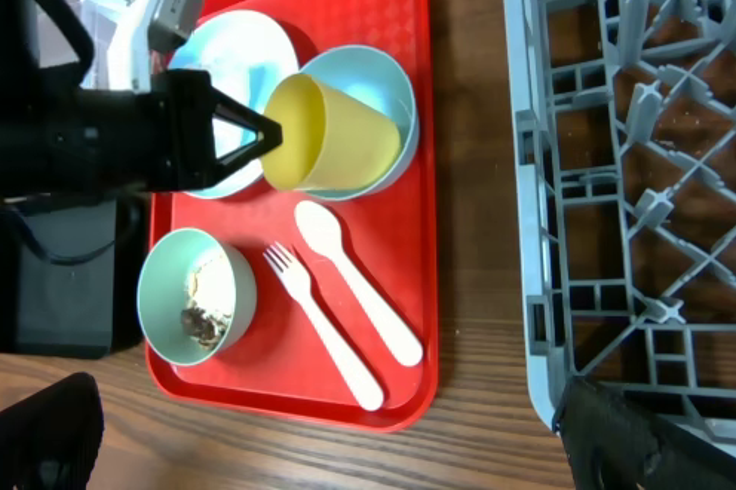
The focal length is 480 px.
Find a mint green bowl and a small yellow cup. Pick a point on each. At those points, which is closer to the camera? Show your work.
Mint green bowl: pixel (189, 245), depth ≈ 44.4 cm
Small yellow cup: pixel (337, 153), depth ≈ 30.8 cm
Comparison: 30.8 < 44.4
Closer: small yellow cup
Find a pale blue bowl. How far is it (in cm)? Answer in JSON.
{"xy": [356, 69], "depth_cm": 38.0}
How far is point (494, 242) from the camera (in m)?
0.342
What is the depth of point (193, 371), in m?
0.464
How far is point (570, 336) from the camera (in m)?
0.295
